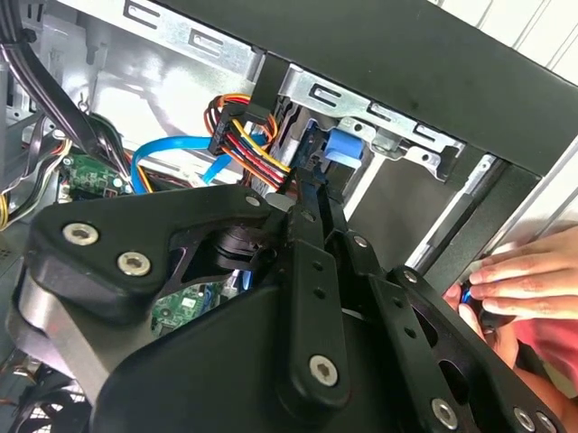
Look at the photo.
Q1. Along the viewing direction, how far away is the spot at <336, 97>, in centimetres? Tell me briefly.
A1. From where the picture was taken, the spot at <336, 97> is about 13.8 cm away.

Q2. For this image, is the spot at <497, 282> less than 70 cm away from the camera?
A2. yep

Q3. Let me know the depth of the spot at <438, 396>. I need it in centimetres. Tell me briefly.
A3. The distance from the camera to the spot at <438, 396> is 6.9 cm.

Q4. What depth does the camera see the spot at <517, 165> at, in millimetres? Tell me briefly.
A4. The spot at <517, 165> appears at a camera distance of 152 mm.

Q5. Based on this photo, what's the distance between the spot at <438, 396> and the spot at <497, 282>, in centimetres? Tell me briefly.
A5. A string stretched from the spot at <438, 396> to the spot at <497, 282> would measure 36.3 cm.

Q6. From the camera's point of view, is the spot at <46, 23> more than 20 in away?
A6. nope

